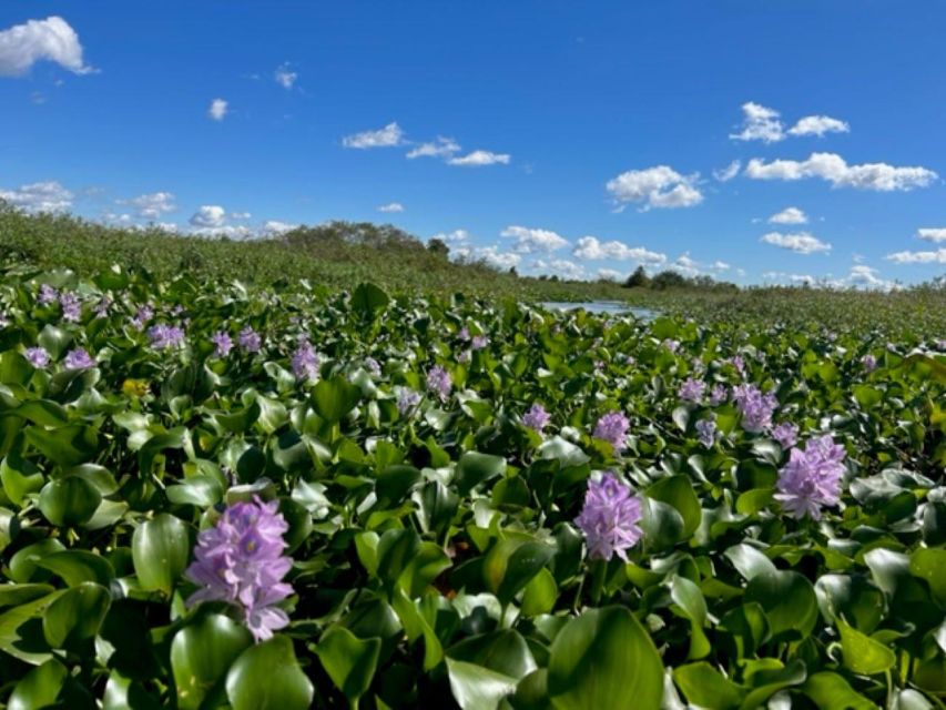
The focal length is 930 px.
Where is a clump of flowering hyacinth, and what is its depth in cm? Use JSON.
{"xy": [245, 565], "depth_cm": 97.2}
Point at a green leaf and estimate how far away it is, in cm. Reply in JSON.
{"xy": [160, 553], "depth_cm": 111.6}
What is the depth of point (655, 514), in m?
1.330
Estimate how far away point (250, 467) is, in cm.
148.8
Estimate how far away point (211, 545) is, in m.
0.962
